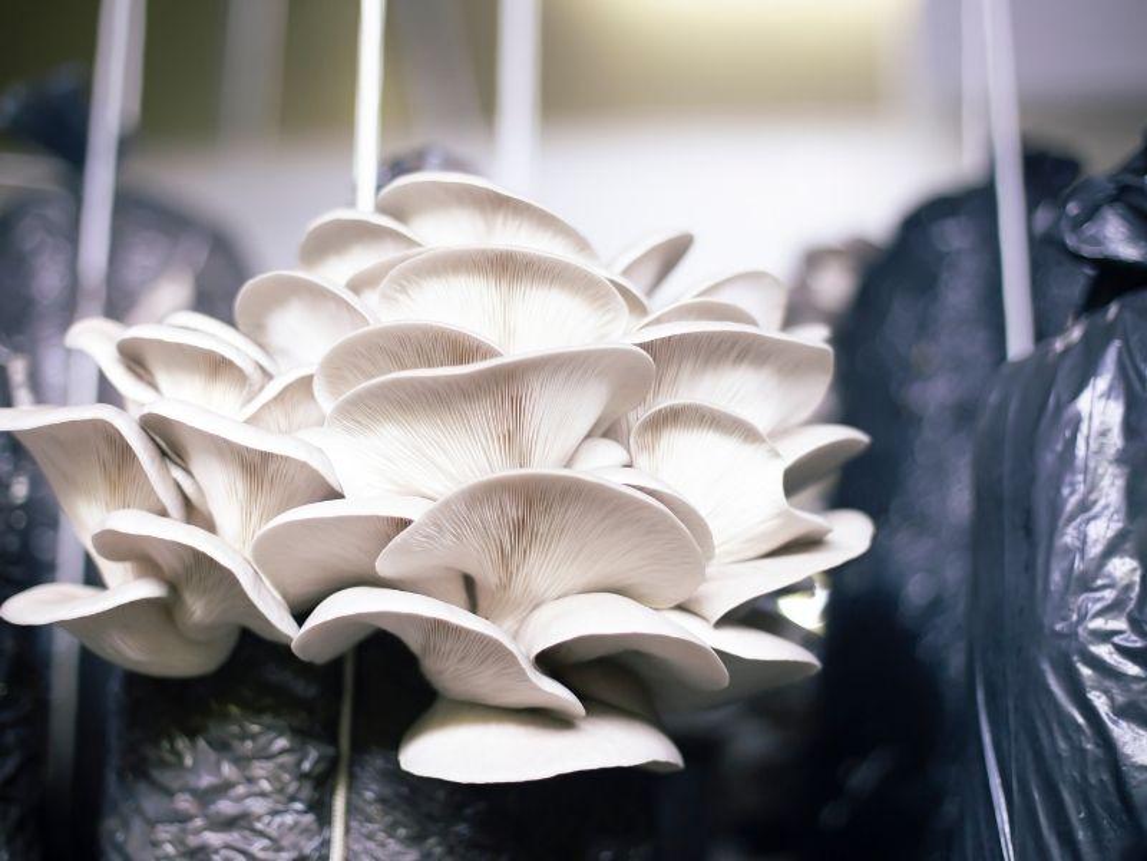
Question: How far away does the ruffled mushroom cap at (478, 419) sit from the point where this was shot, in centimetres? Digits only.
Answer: 33.4

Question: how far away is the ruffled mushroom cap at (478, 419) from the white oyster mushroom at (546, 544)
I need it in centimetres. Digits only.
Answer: 3.9

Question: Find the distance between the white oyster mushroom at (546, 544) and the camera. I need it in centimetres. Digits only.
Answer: 33.8

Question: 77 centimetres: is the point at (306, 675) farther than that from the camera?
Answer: No.

